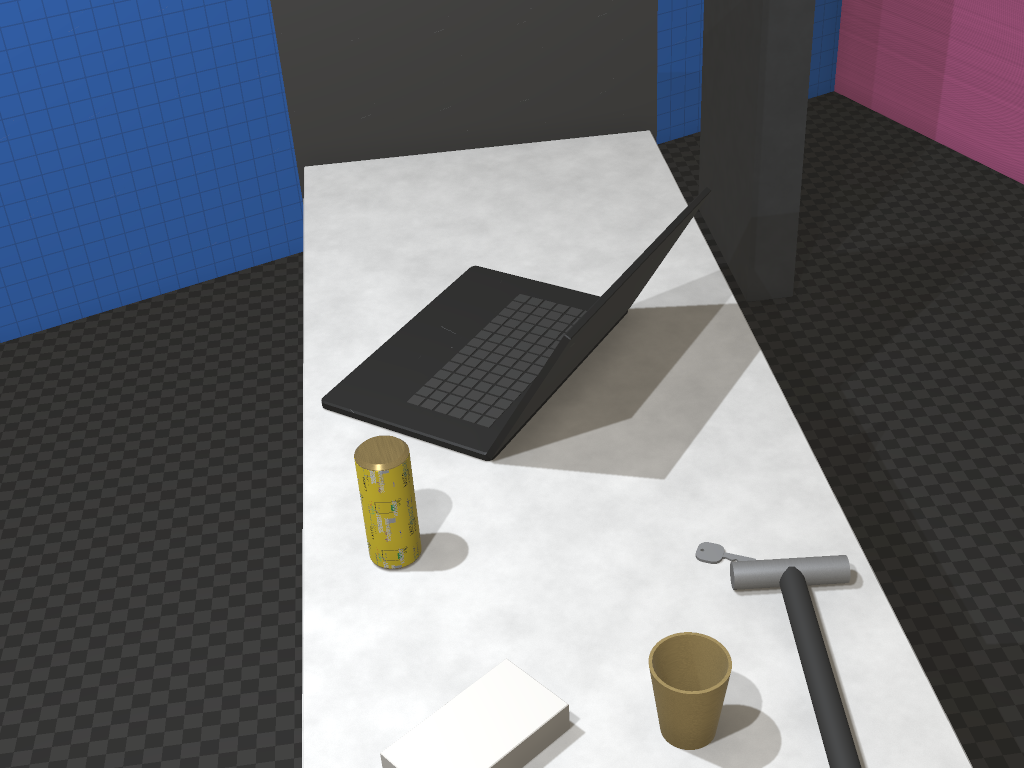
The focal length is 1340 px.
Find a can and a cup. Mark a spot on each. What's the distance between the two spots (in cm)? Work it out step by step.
Can: at (388, 501), depth ≈ 128.1 cm
Cup: at (689, 672), depth ≈ 115.1 cm
Offset in the image plane ≈ 30.3 cm
Depth offset = 128.1 − 115.1 = 13.0 cm
Straight-line distance = √(offset in the image plane² + depth offset²) = √(30.3² + 13.0²) = 33.0 cm
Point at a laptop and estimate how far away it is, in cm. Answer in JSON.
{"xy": [490, 353], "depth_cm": 162.2}
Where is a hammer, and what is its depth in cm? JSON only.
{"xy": [808, 638], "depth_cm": 119.7}
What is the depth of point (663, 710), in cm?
111.4
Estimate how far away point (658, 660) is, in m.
1.13
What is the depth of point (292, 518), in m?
2.83
